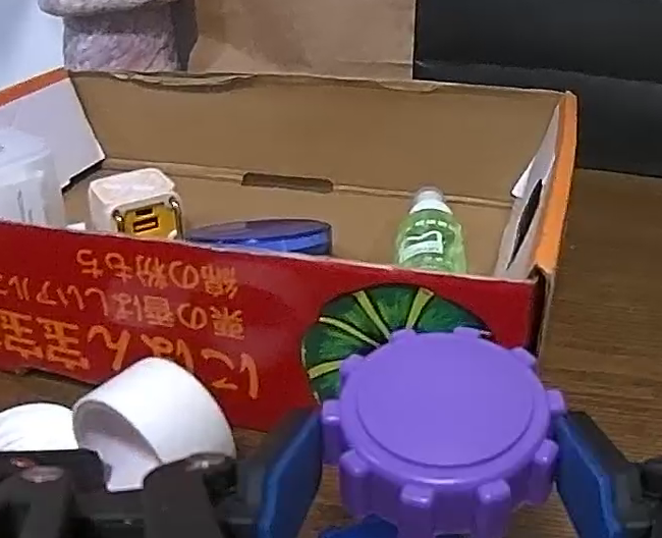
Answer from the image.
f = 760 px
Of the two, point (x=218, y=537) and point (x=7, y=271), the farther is point (x=7, y=271).
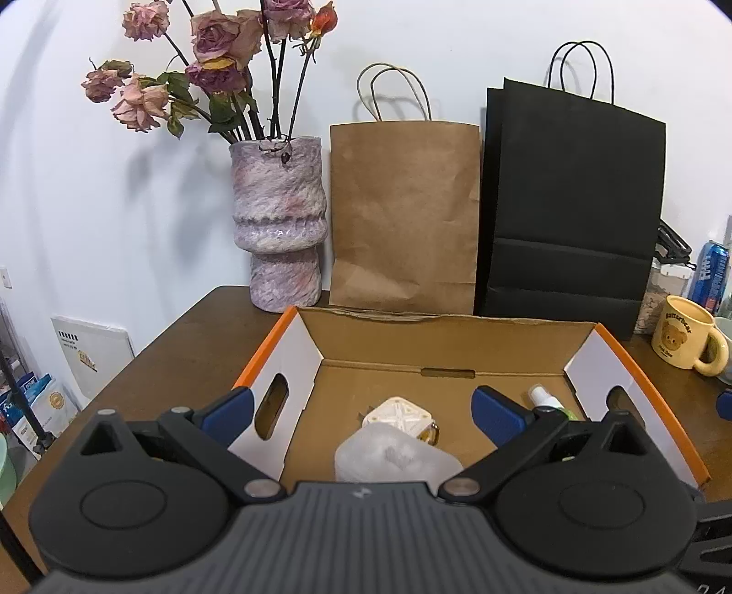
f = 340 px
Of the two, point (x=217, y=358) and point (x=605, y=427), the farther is point (x=217, y=358).
